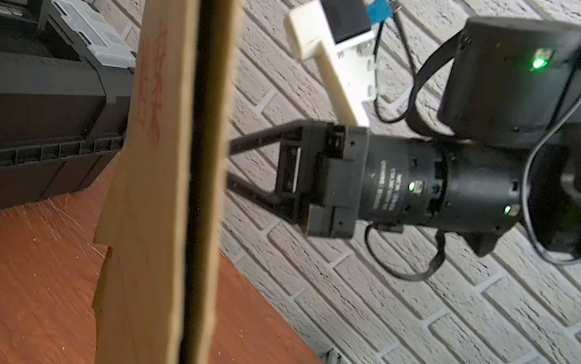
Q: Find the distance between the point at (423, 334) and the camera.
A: It's roughly 78.7 cm from the lens.
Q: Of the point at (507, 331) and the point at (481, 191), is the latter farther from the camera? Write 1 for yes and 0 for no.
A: 0
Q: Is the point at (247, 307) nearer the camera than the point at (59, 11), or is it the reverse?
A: It looks like the point at (59, 11) is nearer.
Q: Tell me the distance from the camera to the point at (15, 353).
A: Looks like 33.7 cm.
